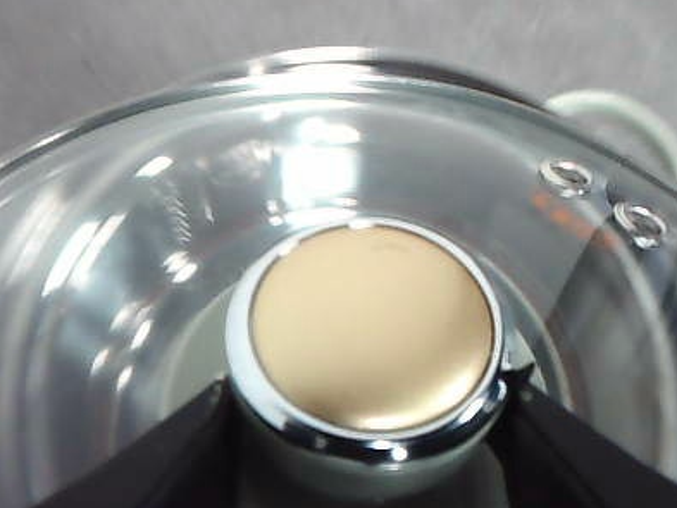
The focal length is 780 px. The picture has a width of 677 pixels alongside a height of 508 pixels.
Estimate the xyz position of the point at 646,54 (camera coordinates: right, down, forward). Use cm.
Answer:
(19.5, -12.7, 48.7)

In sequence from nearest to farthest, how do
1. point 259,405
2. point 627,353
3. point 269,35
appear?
point 259,405
point 627,353
point 269,35

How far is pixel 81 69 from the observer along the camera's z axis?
0.461 m

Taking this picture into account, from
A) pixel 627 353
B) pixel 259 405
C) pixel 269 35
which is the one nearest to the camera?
pixel 259 405

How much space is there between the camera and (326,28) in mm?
480

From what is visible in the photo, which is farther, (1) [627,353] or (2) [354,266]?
(1) [627,353]

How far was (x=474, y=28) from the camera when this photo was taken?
0.486 metres

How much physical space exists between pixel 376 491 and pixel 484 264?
0.306ft

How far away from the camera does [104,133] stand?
0.625ft

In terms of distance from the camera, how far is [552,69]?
476 mm

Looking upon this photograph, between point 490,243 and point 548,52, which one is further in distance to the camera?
point 548,52

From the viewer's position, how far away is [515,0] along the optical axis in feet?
1.634

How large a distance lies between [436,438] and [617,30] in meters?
0.458

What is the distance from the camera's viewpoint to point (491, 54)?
18.81 inches

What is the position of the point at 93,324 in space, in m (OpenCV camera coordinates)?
(-0.056, 0.016, 0.182)

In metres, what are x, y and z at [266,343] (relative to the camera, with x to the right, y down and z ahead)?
(-0.010, 0.012, 0.108)

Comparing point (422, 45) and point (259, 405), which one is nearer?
point (259, 405)

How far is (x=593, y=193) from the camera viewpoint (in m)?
0.190

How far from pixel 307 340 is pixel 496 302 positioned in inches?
1.08

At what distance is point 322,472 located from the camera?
0.106 metres

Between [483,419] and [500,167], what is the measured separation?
0.335 ft

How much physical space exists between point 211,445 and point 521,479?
0.045 m

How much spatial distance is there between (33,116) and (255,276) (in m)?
0.380
